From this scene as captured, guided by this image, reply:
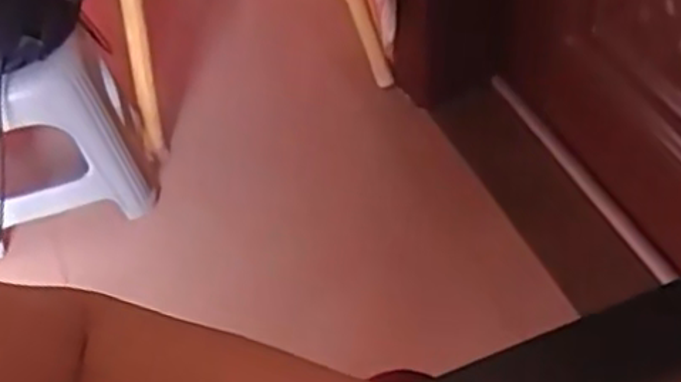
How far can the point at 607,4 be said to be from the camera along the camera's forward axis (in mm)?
1225

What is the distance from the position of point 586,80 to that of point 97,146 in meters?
0.782

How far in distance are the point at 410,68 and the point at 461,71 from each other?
0.326 feet

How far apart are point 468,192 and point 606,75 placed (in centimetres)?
43.9

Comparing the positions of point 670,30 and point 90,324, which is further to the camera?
point 670,30

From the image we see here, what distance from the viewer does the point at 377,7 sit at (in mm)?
1434

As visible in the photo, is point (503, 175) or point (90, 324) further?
point (503, 175)

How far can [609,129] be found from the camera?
133.2 cm

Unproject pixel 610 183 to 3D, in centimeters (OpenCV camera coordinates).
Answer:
(47.4, -1.2, 141.1)

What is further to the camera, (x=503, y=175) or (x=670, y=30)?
(x=503, y=175)

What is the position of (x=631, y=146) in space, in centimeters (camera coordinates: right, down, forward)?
(47.4, -7.1, 130.8)

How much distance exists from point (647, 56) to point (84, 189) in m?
0.900

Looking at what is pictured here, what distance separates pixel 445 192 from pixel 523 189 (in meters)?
0.180

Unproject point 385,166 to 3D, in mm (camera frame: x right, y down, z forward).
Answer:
(102, -51, 1777)

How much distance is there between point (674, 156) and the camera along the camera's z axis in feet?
4.011

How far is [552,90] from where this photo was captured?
4.611ft

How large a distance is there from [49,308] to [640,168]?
1.149 m

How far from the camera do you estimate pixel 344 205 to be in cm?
192.1

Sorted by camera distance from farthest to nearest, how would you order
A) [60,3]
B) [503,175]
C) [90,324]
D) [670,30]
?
[503,175]
[60,3]
[670,30]
[90,324]

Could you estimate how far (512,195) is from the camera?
1564mm

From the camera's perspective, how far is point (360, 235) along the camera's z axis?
1.907 metres

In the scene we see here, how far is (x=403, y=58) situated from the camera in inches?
62.98

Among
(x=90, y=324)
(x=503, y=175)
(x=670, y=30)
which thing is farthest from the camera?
(x=503, y=175)
